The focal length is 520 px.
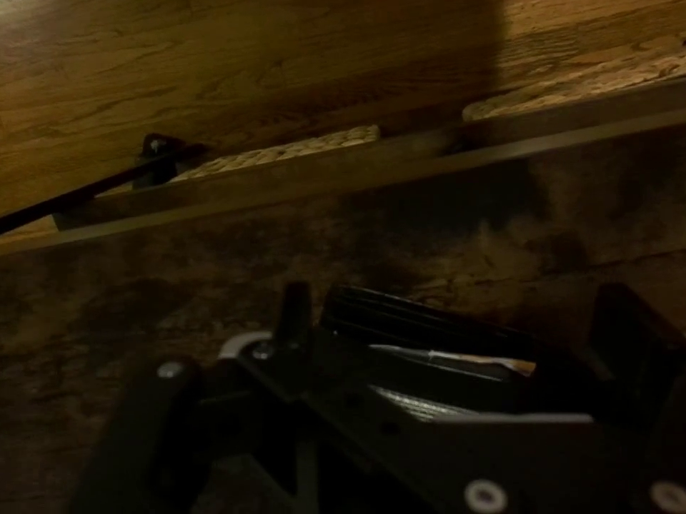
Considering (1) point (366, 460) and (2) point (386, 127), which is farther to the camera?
(2) point (386, 127)

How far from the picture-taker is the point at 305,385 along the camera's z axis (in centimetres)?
10.1

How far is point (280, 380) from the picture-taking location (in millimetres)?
104

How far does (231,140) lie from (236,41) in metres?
0.190

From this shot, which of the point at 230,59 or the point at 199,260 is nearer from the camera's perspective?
the point at 199,260

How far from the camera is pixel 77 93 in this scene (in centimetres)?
106.6

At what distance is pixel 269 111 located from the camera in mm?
1047

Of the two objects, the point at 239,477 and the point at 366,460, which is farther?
the point at 239,477

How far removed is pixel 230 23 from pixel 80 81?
329 mm

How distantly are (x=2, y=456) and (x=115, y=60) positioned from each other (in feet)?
3.122

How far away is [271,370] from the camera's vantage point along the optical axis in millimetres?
108

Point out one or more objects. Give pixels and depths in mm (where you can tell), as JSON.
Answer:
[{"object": "wooden floor", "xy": [217, 71], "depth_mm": 1029}, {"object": "wallet", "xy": [424, 321]}]

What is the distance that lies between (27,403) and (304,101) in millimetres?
870

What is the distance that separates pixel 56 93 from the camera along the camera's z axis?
107.0cm

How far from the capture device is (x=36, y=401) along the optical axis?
0.836ft

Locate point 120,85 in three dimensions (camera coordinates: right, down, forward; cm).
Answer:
(-44.2, -34.2, 105.4)

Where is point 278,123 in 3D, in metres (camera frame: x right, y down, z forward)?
(-0.129, -0.268, 1.055)

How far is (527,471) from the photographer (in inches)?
3.28
